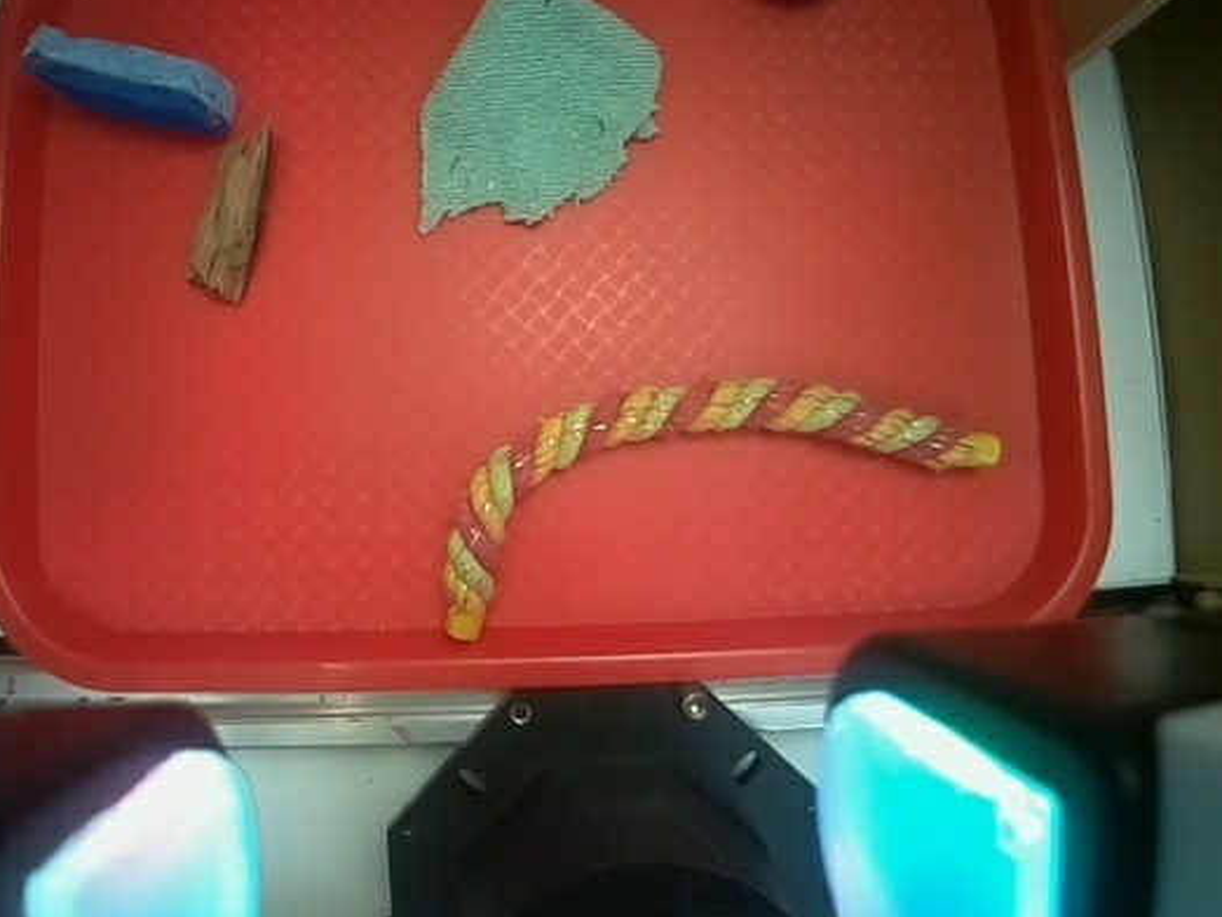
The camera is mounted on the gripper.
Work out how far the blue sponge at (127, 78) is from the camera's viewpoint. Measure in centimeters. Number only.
26.0
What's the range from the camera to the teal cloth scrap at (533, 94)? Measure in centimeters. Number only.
27.8
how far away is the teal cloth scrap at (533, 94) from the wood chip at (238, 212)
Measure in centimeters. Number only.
11.4
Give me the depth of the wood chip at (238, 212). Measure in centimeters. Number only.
27.2
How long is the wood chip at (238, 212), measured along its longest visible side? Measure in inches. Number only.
2.3
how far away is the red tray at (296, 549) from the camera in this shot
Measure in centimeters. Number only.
27.2
